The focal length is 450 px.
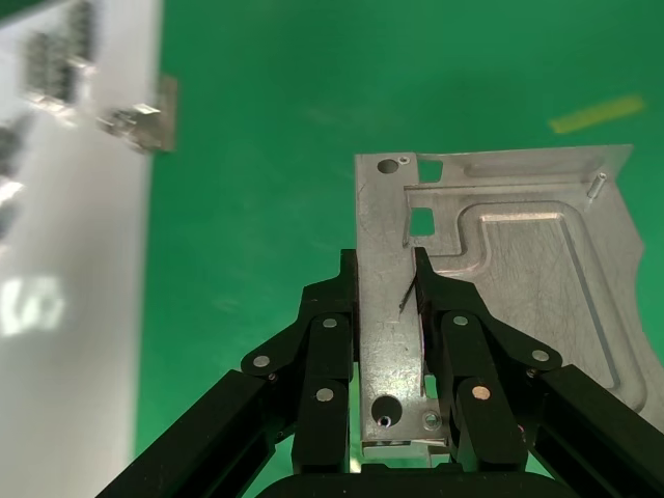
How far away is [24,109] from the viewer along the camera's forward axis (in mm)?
702

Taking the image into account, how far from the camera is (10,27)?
0.785 metres

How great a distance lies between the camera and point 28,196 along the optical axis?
25.08 inches

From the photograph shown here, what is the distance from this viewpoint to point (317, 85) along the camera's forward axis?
14.42 inches

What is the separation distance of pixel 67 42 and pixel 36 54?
0.201ft

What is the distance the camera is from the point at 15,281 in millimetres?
591

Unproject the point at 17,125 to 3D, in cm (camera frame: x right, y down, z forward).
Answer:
(-47.1, -18.6, 69.5)

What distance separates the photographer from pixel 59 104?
0.668 metres

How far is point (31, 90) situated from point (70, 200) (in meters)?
0.214

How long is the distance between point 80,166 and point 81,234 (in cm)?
10.5

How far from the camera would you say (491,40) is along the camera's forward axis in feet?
1.082

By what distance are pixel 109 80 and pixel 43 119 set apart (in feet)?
0.397

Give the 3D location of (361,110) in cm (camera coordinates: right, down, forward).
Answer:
(2.3, -10.6, 34.7)

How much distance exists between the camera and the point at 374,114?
0.342 m

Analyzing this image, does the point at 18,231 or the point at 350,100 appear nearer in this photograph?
the point at 350,100

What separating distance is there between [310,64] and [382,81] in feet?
0.217

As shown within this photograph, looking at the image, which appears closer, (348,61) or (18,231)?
(348,61)

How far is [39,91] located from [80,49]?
0.086 meters

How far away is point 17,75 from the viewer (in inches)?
28.92

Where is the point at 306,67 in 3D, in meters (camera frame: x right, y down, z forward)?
(-0.021, -0.150, 0.375)
